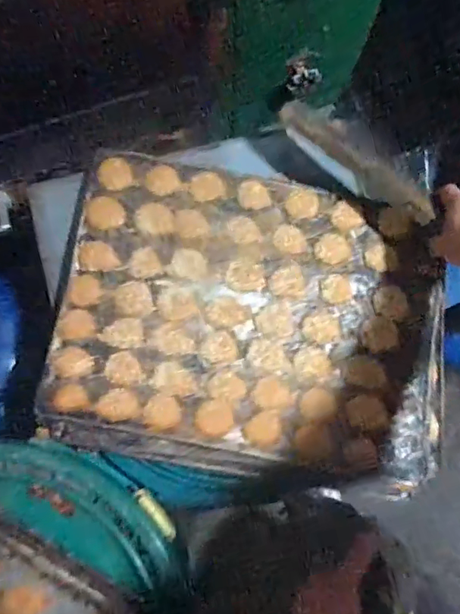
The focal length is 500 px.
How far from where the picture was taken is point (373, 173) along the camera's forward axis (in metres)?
0.592

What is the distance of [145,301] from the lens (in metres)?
0.598

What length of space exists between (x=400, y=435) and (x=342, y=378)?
91 millimetres

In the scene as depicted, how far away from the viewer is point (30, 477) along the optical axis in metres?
0.505

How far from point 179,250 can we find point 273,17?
0.282 meters

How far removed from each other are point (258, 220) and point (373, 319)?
0.605 ft

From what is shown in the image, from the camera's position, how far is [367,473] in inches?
21.77

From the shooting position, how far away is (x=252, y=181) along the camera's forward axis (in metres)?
0.611

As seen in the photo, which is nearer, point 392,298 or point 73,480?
point 73,480

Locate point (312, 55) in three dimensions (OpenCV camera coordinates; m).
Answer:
(0.094, -0.287, 0.568)

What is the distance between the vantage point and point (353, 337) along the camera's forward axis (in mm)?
596

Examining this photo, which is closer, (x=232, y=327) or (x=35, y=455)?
(x=35, y=455)

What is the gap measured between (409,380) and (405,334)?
5.5 cm

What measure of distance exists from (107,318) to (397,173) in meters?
0.382

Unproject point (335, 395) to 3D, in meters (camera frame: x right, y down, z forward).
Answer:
(0.123, 0.103, 0.579)

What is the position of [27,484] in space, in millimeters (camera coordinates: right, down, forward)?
(-203, 178, 499)

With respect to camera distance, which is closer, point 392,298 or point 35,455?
point 35,455

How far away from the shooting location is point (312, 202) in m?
0.606

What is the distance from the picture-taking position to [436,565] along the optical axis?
1.682ft

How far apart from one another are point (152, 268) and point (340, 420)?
0.286 metres

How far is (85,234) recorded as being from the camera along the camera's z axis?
0.595 metres
